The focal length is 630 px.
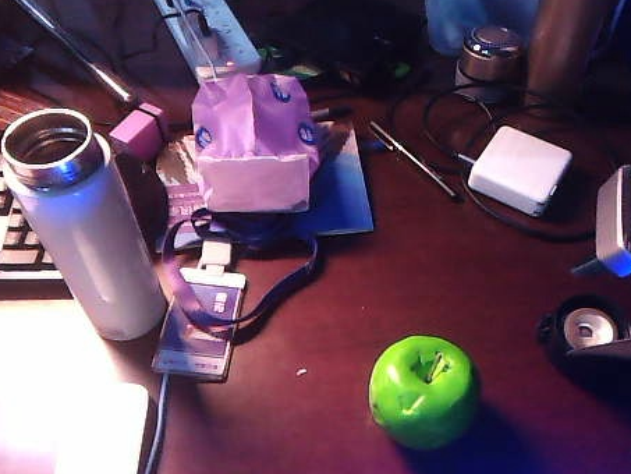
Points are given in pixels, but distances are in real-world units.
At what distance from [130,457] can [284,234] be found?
24.1 cm

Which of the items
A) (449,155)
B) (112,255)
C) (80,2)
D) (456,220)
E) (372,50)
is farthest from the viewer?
(80,2)

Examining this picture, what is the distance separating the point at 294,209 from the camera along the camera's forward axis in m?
0.601

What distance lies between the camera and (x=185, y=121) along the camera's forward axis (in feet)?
2.357

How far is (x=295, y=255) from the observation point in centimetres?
59.7

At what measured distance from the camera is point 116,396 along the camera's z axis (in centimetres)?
49.9

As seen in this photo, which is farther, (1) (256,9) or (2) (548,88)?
(1) (256,9)

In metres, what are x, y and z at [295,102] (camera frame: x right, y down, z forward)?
(-0.019, -0.132, 0.631)

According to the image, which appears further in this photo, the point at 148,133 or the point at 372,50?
the point at 372,50

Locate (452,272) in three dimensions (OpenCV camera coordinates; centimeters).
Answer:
(12.7, 3.3, 58.1)

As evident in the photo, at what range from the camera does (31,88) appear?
0.759 meters

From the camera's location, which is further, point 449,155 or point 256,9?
point 256,9

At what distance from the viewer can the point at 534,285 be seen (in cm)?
56.9

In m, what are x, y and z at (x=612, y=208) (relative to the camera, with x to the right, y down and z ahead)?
(0.187, -0.018, 0.394)

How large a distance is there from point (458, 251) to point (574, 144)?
204 mm

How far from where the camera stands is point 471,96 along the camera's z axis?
72.5cm

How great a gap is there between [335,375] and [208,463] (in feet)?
0.395

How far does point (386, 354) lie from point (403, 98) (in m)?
0.379

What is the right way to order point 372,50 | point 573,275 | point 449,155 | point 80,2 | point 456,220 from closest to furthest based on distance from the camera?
point 573,275, point 456,220, point 449,155, point 372,50, point 80,2

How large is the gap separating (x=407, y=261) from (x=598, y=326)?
0.578 ft

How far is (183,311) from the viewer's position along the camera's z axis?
0.549 meters

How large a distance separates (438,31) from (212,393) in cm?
52.3

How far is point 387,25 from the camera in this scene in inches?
30.61
